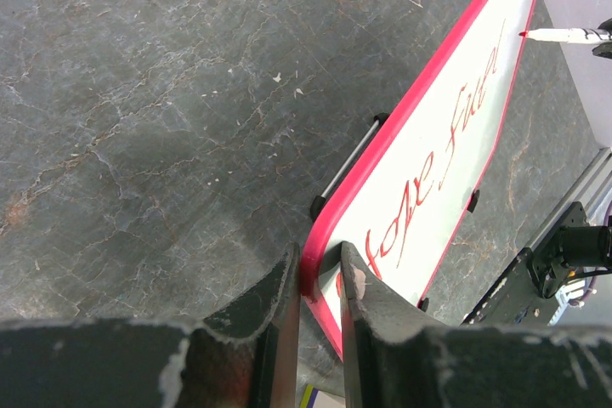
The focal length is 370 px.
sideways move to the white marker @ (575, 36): right by 0.180 metres
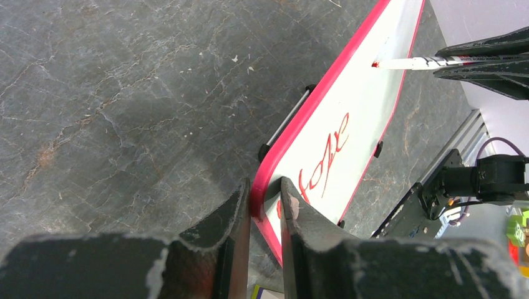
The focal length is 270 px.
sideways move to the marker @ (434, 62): right by 0.135 metres
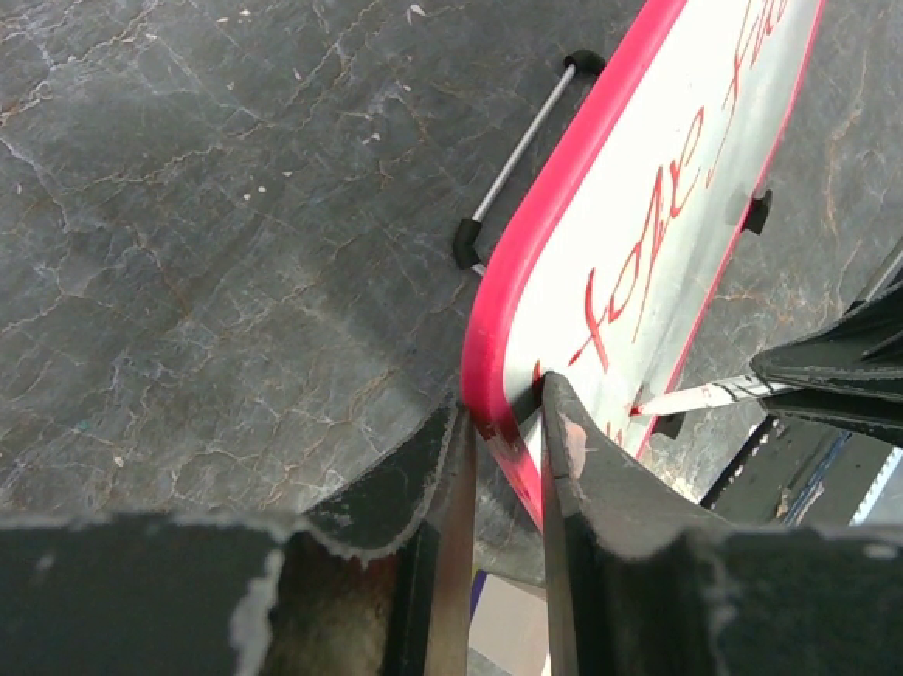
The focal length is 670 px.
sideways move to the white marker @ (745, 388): right by 0.094 metres
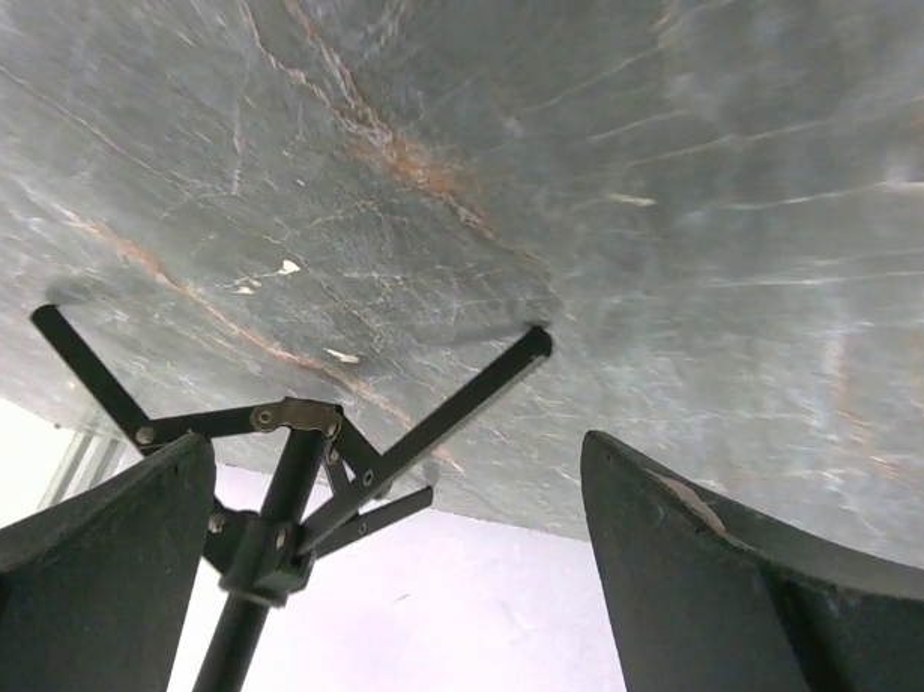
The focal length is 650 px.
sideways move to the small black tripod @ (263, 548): left by 0.042 metres
